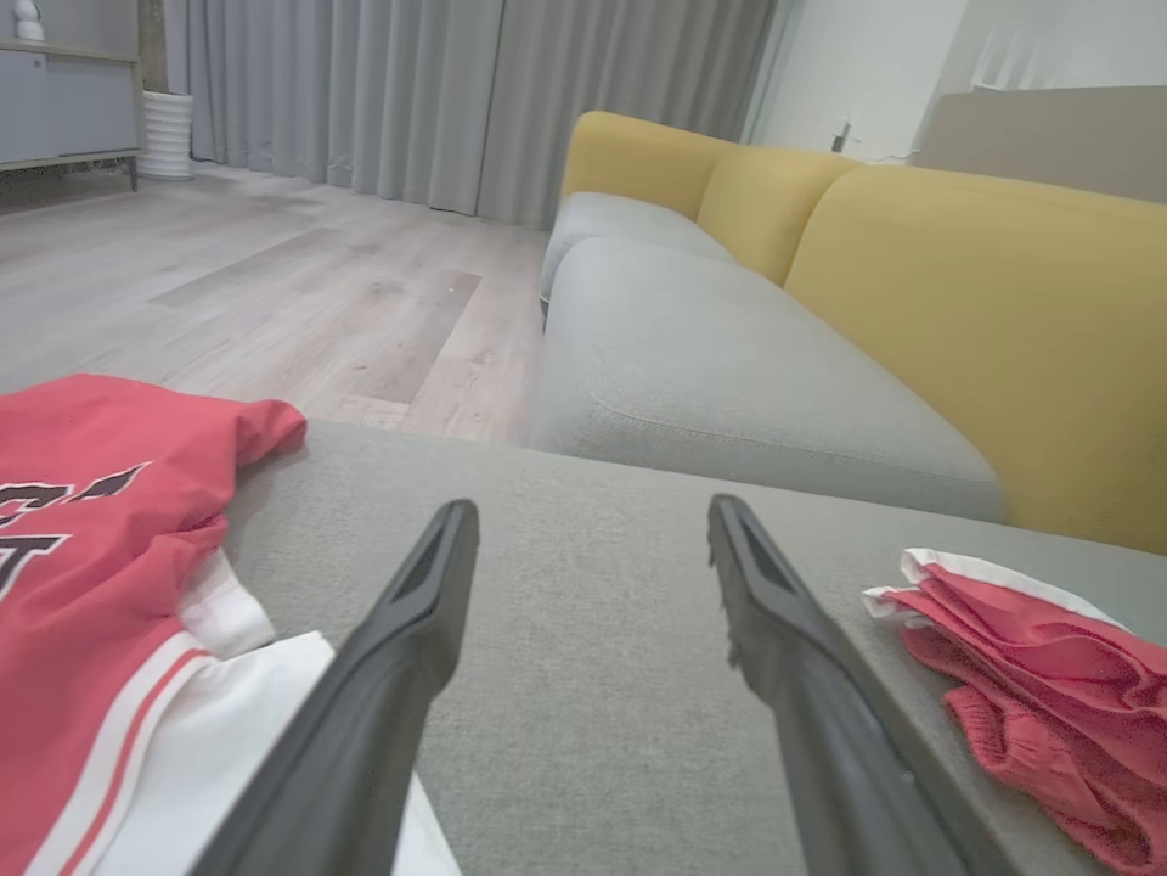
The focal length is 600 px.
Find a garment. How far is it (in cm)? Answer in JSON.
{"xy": [1121, 725], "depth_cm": 21.9}
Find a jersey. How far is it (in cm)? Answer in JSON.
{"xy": [9, 652], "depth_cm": 17.7}
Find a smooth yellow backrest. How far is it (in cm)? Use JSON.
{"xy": [1127, 336], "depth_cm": 65.6}
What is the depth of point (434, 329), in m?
1.73
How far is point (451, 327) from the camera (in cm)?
176.7
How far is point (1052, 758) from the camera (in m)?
0.23
